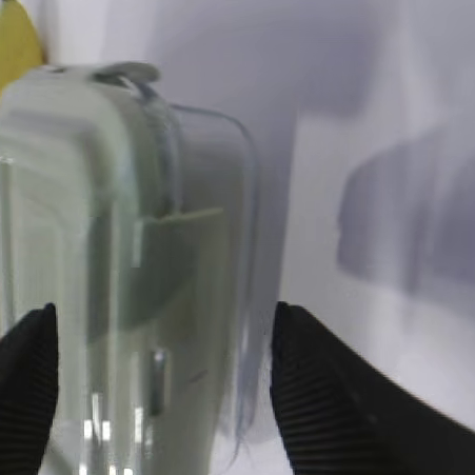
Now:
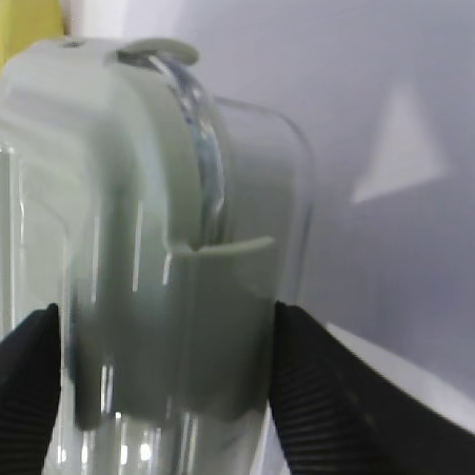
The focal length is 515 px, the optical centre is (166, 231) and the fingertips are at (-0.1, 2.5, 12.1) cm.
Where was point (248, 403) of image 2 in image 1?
[209, 337]
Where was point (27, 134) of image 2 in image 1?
[24, 146]
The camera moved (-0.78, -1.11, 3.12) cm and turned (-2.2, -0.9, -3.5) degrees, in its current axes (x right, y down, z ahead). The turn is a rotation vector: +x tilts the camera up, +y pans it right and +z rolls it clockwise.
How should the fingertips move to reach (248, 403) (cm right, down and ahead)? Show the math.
Match in image 1: (209, 337)
Lens distortion: small
With the camera's turn undone = (209, 337) rotated by (2.2, 0.9, 3.5) degrees = (211, 319)
Disparity in y = 319 - 403 = -84 px
Pixels from centre = 319 - 231 = 88 px
Depth = (focal length * move down - pixels from centre * move ahead) / disparity = (515 * (-1.11) - 88 * 3.12) / (-84) = (-571.65 - 274.56) / (-84) = -846.21 / (-84) = 10.1 cm
Right of the camera = (x - centre x) * depth / focal length = (248 - 166) * 10.1 / 515 = 1.6 cm
Down from the camera = (y - centre y) * depth / focal length = (403 - 231) * 10.1 / 515 = 3.4 cm
Offset = (right, down, depth) - fingertips = (1.6, 3.4, 10.1) - (-0.1, 2.5, 12.1) = (1.7, 0.9, -2.0) cm
Between the fingers? yes
